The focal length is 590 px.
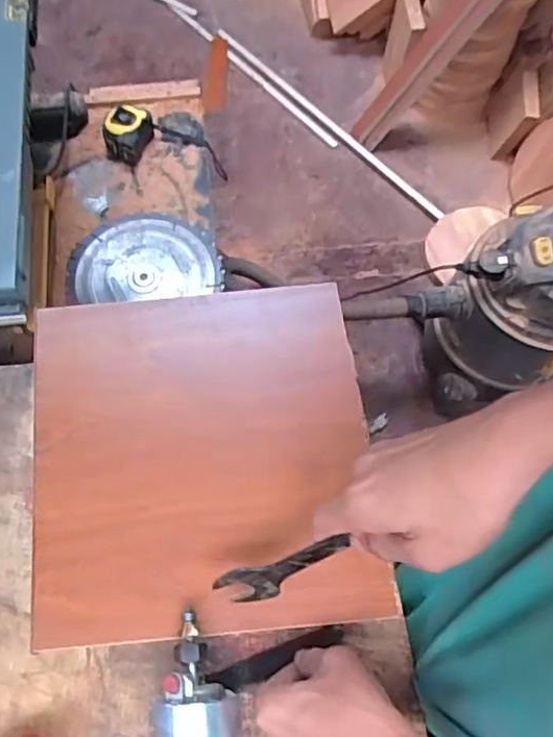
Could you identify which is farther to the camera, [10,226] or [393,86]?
[393,86]

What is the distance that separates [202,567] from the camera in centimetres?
44.7

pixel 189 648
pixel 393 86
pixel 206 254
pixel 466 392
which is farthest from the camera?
pixel 393 86

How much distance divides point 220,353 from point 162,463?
0.366 ft

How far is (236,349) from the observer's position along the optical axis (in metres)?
0.533

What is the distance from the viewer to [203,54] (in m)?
1.789

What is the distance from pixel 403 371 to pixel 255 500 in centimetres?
103.1

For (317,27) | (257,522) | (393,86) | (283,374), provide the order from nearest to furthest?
(257,522)
(283,374)
(393,86)
(317,27)

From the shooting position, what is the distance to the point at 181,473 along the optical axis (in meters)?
0.479

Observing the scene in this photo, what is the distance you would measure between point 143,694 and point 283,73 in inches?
70.37

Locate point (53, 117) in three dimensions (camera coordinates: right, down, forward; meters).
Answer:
(-0.375, -0.415, 0.973)

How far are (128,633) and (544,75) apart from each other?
1658 millimetres

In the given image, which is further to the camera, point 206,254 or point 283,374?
point 206,254

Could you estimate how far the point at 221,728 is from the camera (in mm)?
370

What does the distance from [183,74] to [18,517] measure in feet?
5.557

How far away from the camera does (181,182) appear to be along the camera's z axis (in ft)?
3.198

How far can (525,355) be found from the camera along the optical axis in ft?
4.083

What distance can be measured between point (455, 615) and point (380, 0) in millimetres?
1742

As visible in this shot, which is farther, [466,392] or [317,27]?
[317,27]

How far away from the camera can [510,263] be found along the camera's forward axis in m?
1.118

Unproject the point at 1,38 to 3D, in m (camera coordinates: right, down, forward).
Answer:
(-0.313, -0.371, 0.658)

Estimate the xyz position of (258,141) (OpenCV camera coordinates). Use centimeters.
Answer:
(-6.7, -65.3, 177.0)

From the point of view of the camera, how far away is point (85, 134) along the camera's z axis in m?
1.006
